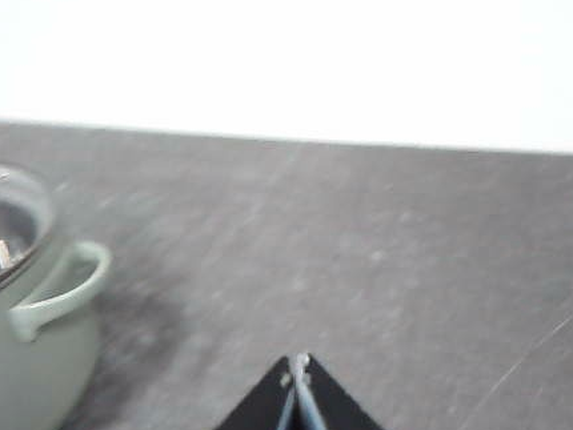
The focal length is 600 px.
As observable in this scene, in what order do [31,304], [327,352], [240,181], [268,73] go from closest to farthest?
[31,304], [327,352], [240,181], [268,73]

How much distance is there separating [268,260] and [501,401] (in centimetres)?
25.7

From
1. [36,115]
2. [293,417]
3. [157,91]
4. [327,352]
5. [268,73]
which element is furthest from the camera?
[36,115]

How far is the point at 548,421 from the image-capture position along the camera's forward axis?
38.7cm

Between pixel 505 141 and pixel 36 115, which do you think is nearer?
pixel 505 141

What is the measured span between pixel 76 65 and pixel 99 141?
0.121 metres

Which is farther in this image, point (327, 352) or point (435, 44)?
point (435, 44)

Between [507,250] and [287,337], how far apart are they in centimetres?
23.7

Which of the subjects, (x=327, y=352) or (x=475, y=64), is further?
(x=475, y=64)

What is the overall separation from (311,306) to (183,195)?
10.62 inches

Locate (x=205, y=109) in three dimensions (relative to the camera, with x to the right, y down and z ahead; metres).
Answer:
(-0.116, -0.151, 0.880)

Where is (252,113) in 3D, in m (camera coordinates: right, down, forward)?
(-0.048, -0.143, 0.861)

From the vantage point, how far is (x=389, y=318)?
49.0 cm

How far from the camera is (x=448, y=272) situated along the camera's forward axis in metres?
0.543

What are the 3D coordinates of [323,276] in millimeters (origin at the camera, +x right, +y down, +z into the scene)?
(34, 57, 552)

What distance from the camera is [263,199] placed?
697mm

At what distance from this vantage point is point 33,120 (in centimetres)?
97.3

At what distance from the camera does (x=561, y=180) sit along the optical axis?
69.0 centimetres

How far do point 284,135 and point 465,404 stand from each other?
534 millimetres

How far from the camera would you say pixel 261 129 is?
2.853 feet

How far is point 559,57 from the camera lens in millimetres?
714

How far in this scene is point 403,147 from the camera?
0.806m

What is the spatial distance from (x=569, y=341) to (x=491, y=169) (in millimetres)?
315
